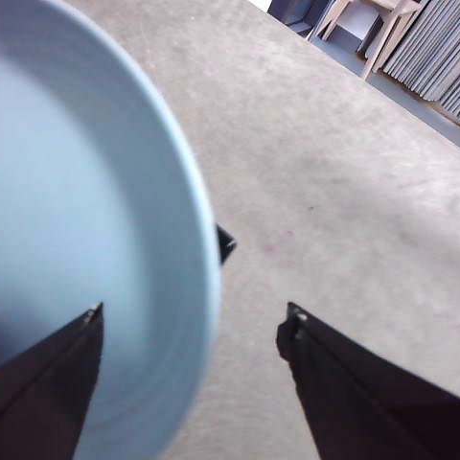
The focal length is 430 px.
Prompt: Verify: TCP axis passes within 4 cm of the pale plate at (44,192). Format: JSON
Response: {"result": false}

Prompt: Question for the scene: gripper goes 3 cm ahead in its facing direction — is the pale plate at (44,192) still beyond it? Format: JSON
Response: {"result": true}

